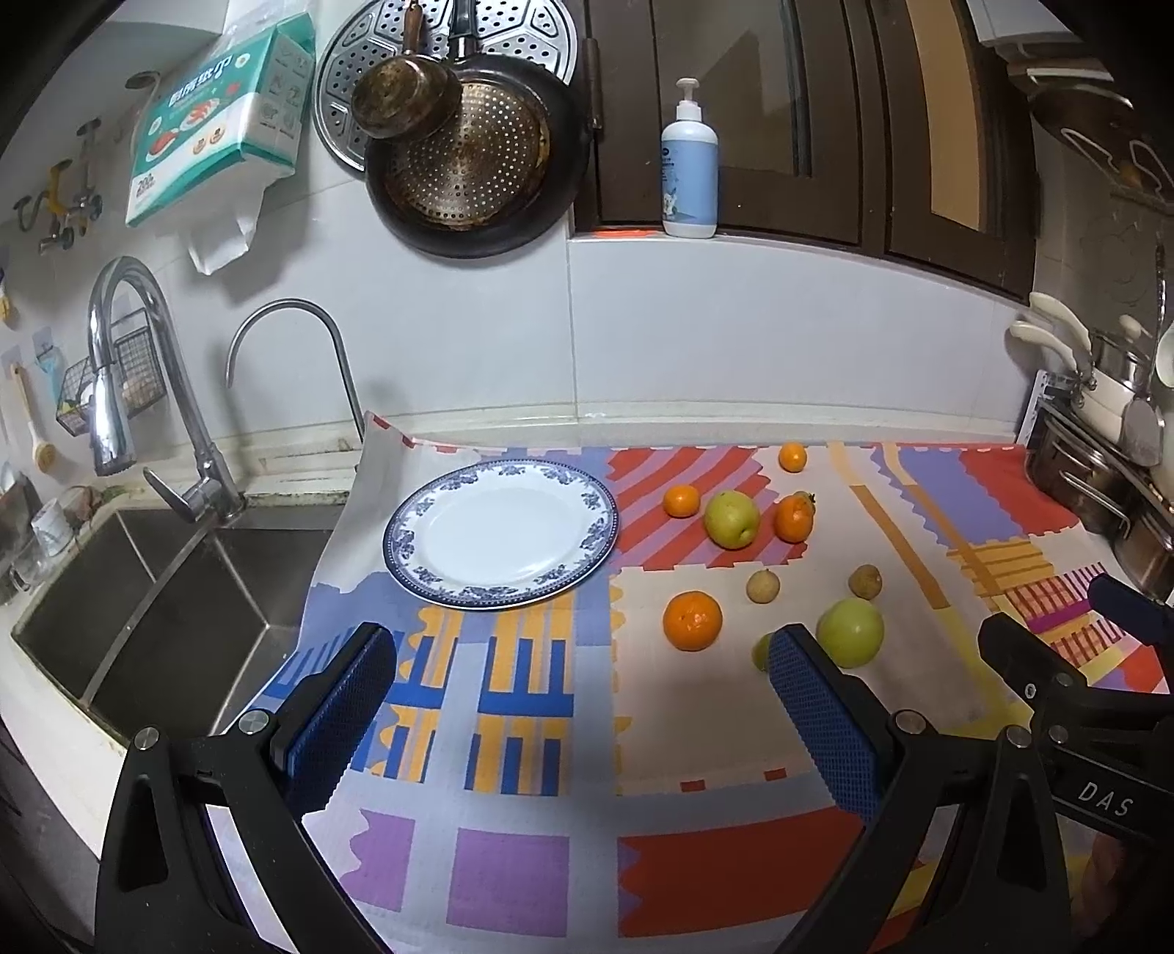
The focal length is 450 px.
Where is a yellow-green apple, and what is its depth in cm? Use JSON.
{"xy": [731, 518], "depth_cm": 35.9}
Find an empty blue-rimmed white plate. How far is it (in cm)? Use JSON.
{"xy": [501, 541], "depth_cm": 40.2}
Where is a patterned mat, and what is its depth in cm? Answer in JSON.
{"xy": [514, 734], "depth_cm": 24.8}
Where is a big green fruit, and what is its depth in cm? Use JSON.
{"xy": [850, 632], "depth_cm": 25.5}
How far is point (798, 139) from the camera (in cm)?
37.2
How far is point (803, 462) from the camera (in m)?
0.468
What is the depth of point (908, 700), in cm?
23.1
